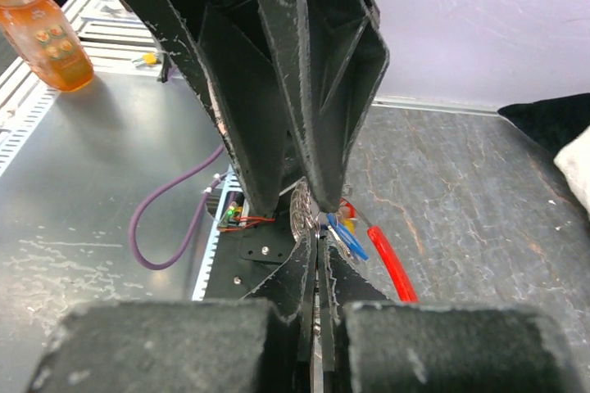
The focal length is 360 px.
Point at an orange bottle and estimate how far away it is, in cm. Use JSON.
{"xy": [33, 24], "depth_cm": 52.6}
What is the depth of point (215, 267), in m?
0.464
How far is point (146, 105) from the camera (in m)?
0.624
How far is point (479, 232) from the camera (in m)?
0.516
